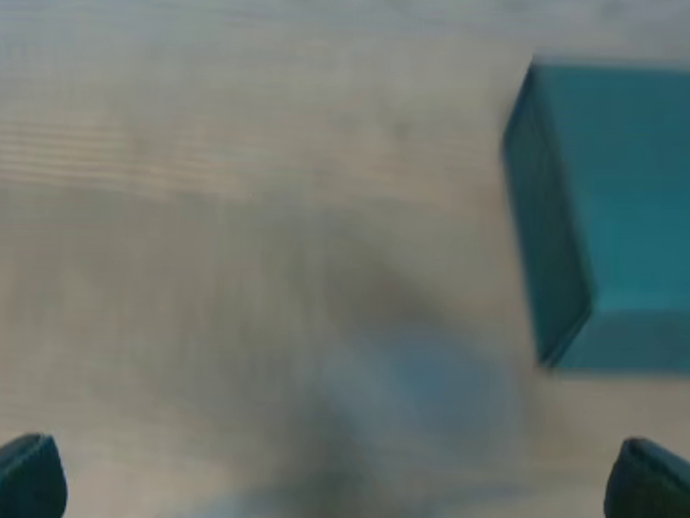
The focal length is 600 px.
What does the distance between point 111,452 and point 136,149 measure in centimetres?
21.4

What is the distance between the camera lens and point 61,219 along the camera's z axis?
1.254 ft

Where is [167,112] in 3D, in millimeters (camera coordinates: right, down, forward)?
(-133, -109, 442)

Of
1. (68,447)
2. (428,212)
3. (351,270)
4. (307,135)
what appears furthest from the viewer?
(307,135)

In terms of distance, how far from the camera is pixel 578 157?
322 millimetres

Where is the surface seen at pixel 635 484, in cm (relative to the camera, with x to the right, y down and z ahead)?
(4.3, 3.3, 8.9)

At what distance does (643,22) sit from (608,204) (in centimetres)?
32.9

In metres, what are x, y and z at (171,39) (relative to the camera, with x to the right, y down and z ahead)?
(-0.144, -0.182, 0.490)

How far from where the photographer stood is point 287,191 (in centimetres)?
40.6

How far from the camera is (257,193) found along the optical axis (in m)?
0.404

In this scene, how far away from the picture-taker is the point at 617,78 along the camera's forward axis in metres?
0.360

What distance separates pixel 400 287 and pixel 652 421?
0.517 ft

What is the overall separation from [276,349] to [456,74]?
27.9 cm

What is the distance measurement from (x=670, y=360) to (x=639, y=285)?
7.7 centimetres

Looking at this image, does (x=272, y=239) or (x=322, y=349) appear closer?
(x=322, y=349)

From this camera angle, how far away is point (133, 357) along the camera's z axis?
33.3 cm

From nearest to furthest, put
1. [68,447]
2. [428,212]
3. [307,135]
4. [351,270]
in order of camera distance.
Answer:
[68,447] → [351,270] → [428,212] → [307,135]

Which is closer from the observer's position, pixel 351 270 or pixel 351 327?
pixel 351 327

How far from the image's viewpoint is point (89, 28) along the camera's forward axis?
492 mm

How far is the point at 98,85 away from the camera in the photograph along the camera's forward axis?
0.454m

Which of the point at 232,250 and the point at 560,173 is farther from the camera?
the point at 232,250

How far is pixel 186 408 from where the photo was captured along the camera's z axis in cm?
31.8

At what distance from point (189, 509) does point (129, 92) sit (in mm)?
310
